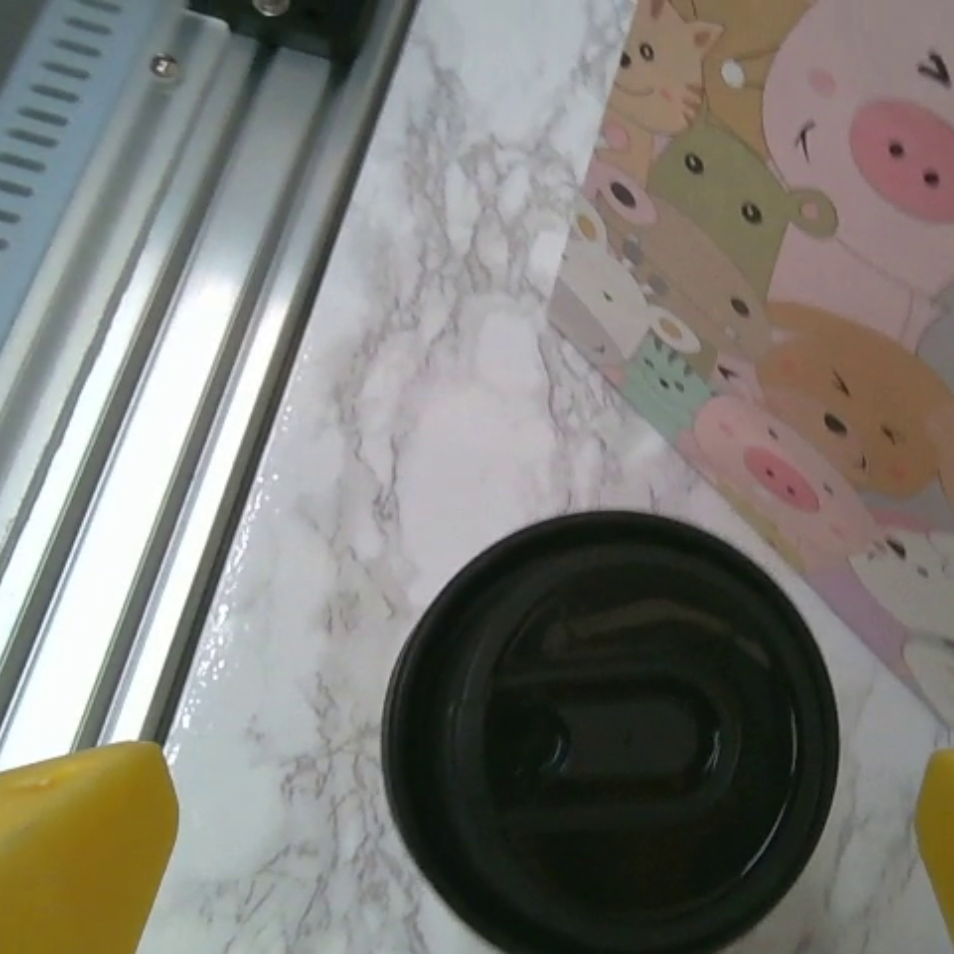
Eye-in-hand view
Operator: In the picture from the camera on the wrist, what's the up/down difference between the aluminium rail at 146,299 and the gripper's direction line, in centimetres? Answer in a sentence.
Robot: Jog 1.0 centimeters up.
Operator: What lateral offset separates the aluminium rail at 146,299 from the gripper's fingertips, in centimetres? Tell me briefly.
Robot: Estimate: 14.4 centimeters to the left.
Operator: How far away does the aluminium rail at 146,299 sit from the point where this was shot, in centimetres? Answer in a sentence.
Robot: The camera is 28.0 centimeters from the aluminium rail at 146,299.
